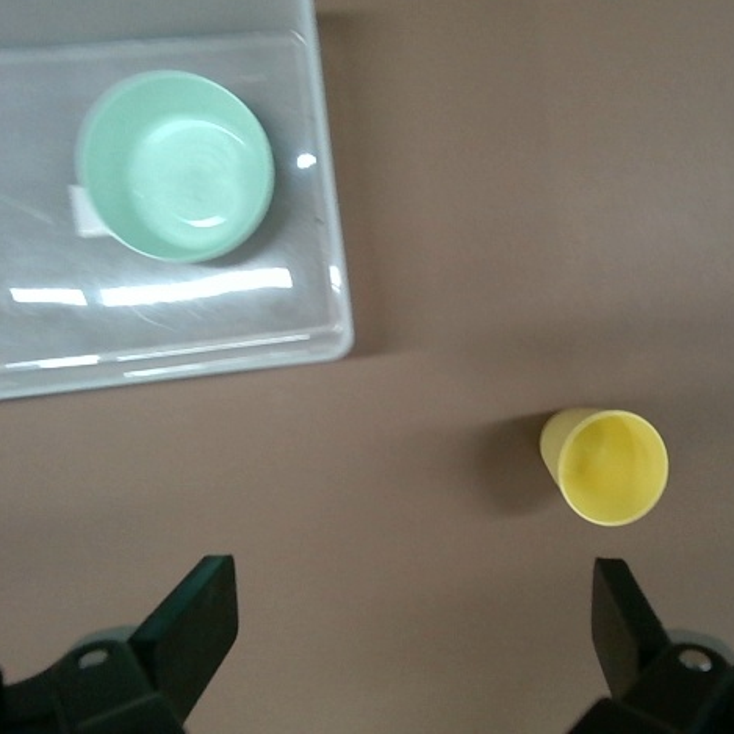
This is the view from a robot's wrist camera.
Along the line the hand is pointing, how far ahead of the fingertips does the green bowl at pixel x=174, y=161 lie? 283 mm.
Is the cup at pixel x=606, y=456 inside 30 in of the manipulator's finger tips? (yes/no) Yes.
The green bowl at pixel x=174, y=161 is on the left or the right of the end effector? Left.
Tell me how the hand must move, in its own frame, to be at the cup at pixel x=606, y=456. Right: 130 mm, down: 36 mm, forward: 308 mm.
